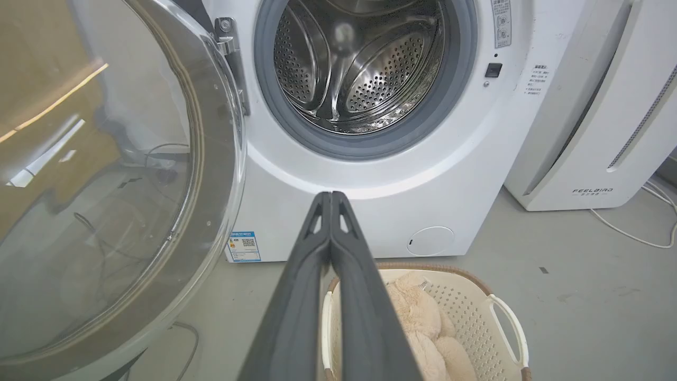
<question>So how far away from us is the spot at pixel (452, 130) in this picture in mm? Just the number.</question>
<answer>471</answer>
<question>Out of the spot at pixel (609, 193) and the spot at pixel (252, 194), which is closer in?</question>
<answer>spot at pixel (252, 194)</answer>
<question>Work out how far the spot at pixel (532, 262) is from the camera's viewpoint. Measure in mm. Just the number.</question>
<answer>689</answer>
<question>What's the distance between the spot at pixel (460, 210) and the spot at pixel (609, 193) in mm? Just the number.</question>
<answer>656</answer>
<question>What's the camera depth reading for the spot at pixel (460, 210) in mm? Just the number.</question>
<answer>567</answer>
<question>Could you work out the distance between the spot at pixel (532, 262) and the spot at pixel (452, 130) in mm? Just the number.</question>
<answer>504</answer>
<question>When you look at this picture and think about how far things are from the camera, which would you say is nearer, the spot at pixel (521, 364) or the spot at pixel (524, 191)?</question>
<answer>spot at pixel (521, 364)</answer>
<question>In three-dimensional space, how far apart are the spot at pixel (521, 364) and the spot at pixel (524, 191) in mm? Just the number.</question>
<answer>645</answer>
